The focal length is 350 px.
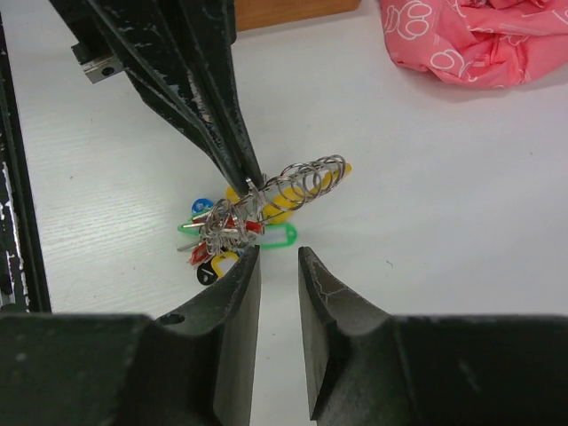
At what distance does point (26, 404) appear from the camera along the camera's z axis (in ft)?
0.10

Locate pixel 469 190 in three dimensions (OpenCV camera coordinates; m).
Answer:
(0.212, -0.027, 0.393)

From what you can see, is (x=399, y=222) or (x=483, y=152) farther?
(x=483, y=152)

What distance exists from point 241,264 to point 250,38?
1.102ft

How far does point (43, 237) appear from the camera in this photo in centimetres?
29.1

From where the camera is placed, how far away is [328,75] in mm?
389

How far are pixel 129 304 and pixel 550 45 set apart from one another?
1.756 ft

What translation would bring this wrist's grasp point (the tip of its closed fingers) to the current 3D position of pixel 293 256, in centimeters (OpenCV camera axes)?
(1.1, 2.3, 18.3)

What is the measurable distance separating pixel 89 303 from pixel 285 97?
272 millimetres

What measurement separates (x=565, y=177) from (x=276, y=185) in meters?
0.44

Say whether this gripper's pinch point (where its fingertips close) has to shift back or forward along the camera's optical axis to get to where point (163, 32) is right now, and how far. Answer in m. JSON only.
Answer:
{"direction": "back", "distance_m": 0.030}

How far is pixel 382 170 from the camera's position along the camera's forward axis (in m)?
0.38

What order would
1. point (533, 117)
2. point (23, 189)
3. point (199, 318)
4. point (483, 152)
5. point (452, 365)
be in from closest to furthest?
point (452, 365) < point (199, 318) < point (23, 189) < point (483, 152) < point (533, 117)

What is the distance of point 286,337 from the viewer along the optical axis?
1.029ft

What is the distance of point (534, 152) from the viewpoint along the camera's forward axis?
0.43 meters

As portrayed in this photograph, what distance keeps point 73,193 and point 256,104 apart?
193mm

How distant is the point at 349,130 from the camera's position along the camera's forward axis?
1.239 feet

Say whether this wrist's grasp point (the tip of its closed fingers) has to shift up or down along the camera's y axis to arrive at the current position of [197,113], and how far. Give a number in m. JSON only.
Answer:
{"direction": "up", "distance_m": 0.057}

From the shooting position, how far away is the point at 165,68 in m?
0.13

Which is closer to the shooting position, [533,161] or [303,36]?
[303,36]

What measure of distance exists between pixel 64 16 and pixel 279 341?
27.5cm

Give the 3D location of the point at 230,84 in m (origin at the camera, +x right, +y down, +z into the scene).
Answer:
(-0.021, -0.052, 0.138)

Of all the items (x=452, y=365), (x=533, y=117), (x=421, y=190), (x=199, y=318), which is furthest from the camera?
(x=533, y=117)

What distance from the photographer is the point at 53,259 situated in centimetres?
28.9

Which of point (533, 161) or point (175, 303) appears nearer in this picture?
point (175, 303)

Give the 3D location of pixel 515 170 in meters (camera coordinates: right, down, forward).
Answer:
(0.279, -0.052, 0.413)

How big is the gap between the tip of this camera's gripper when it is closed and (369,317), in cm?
7.6
